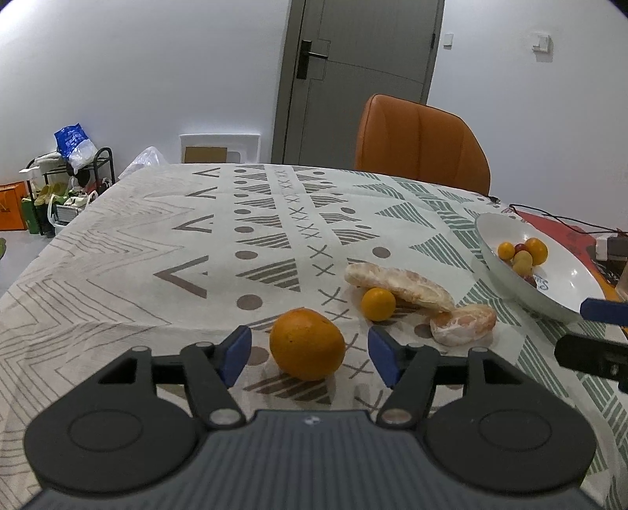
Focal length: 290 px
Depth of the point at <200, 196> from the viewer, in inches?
About 13.1 in from the camera.
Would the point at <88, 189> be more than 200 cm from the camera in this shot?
no
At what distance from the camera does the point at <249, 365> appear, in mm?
161 mm, roughly.
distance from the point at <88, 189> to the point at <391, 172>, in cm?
Looks like 159.7 cm.
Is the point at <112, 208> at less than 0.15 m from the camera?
no
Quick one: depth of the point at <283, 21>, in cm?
Roughly 114.4 cm from the viewpoint.
